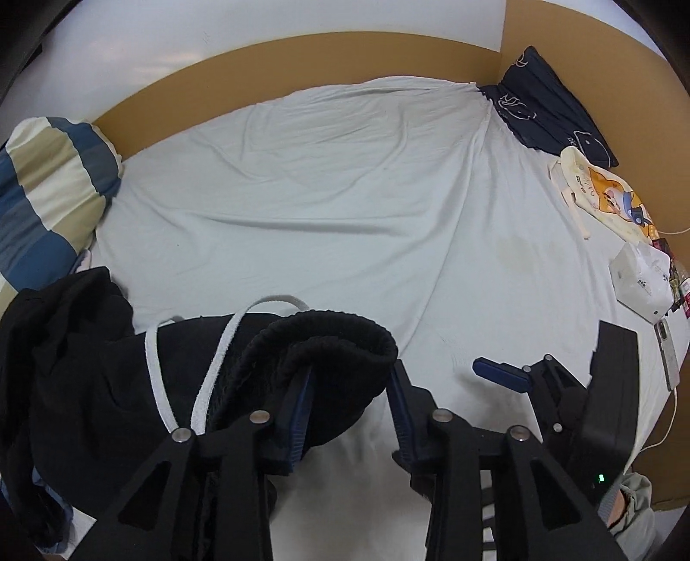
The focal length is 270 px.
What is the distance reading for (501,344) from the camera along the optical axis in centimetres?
25.7

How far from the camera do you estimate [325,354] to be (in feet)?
0.336

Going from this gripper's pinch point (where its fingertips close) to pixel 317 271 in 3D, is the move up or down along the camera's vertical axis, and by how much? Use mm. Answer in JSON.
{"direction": "up", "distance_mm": 63}

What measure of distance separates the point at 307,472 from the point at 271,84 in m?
0.889

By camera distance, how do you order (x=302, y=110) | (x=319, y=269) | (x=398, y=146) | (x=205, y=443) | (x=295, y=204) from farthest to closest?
(x=302, y=110), (x=398, y=146), (x=295, y=204), (x=319, y=269), (x=205, y=443)

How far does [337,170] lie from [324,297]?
0.803ft

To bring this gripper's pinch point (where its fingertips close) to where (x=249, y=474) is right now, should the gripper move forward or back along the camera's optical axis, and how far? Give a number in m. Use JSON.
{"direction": "back", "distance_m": 0.080}

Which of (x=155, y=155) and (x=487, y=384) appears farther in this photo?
(x=155, y=155)

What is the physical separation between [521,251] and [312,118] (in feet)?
1.761

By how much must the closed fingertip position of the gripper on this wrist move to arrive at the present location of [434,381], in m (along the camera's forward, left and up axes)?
(0.113, -0.087, -0.051)

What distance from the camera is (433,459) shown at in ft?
0.201

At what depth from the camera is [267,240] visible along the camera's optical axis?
33.8 centimetres

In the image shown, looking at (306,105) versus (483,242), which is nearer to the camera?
(483,242)

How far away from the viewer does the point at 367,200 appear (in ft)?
1.227

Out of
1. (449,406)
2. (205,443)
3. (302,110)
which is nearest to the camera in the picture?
(205,443)

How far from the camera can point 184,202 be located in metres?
0.399

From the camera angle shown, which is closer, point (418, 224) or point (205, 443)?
point (205, 443)

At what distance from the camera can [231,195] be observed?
1.297 ft

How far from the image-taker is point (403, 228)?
13.48 inches

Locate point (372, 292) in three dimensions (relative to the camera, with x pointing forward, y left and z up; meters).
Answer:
(0.297, -0.030, 0.003)

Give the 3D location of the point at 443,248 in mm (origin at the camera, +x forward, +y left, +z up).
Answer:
(324, -125, 60)

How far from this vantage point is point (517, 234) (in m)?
0.337

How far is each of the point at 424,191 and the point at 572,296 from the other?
0.918 feet

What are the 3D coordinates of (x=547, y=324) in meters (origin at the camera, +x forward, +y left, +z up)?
(0.264, -0.254, -0.037)

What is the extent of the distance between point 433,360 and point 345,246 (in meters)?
0.172

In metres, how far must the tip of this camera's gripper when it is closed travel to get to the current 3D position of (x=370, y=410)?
0.131
